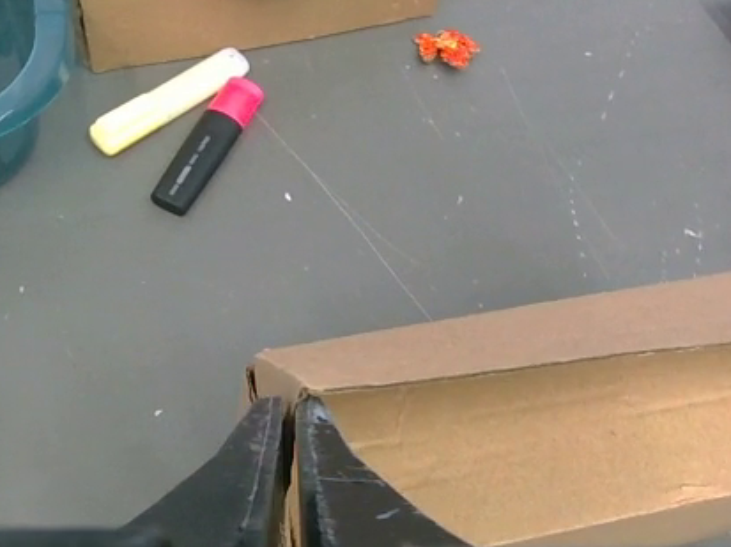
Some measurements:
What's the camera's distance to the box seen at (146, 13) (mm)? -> Looks like 433 millimeters.
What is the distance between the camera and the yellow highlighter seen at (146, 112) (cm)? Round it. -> That's 43 centimeters.
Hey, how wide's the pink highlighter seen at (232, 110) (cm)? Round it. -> 3 centimeters wide.
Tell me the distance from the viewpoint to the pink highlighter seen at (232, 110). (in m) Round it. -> The depth is 0.44 meters.
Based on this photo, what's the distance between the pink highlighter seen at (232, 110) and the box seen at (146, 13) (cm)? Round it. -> Roughly 8 centimeters in a straight line.
